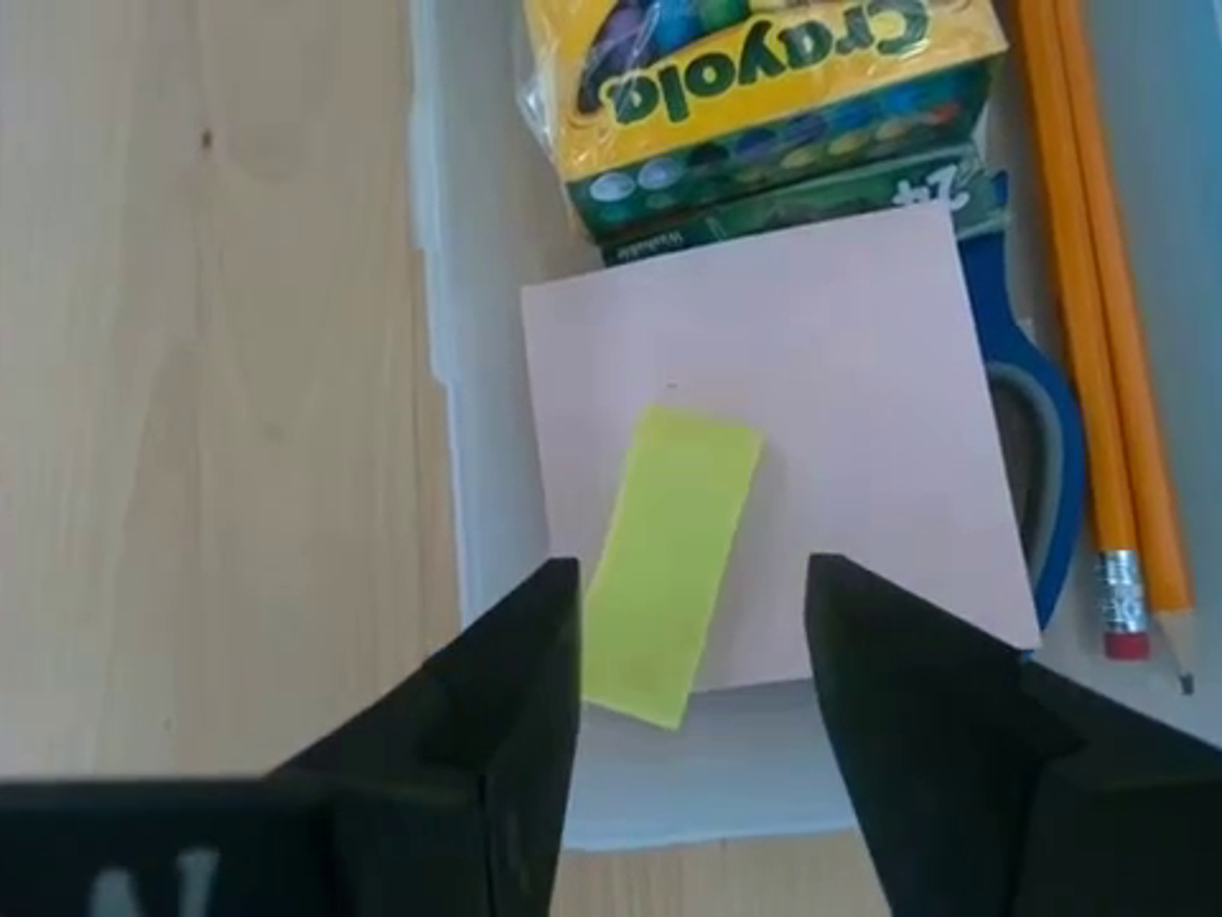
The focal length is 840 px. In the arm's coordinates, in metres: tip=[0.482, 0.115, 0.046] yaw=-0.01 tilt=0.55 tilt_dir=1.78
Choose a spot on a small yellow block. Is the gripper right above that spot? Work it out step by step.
Small yellow block: pixel (673, 564)
Spot straight below the gripper: (702, 604)
Gap right in the picture ≈ -0.005 m
Gap up in the picture ≈ 0.007 m
Picture right, in the arm's axes = (cos(yaw), sin(yaw)) = (cos(-0.01), sin(-0.01)) = (1.000, -0.010)
Picture up, in the arm's axes = (-sin(yaw), cos(yaw)) = (0.010, 1.000)
Move = gap right × picture right + gap up × picture up = -0.005 × (1.000, -0.010) + 0.007 × (0.010, 1.000) = (-0.005, 0.007) m
New position = tip + move = (0.482, 0.115) + (-0.005, 0.007) = (0.477, 0.122) m
Length of the move = √((-0.005)² + 0.007²) = 0.009 m
Lined up (within 0.02 m)? 0.009 < 0.02, so yes
